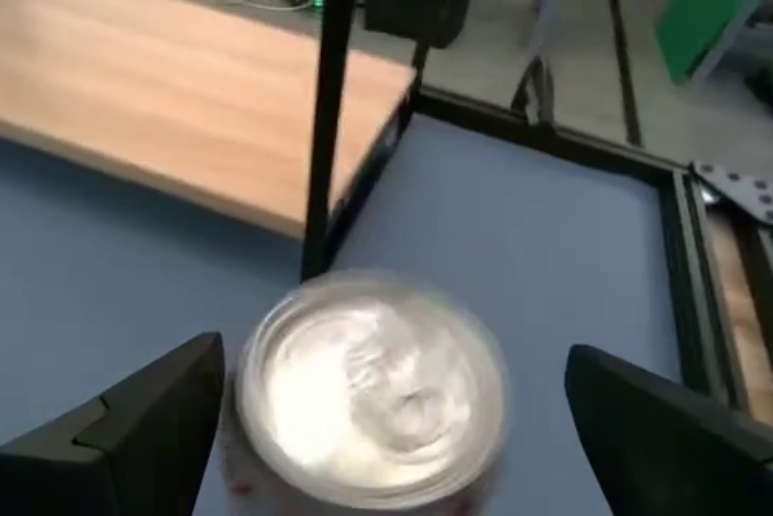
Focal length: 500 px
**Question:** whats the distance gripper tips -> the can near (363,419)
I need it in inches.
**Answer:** Approximately 0.7 in

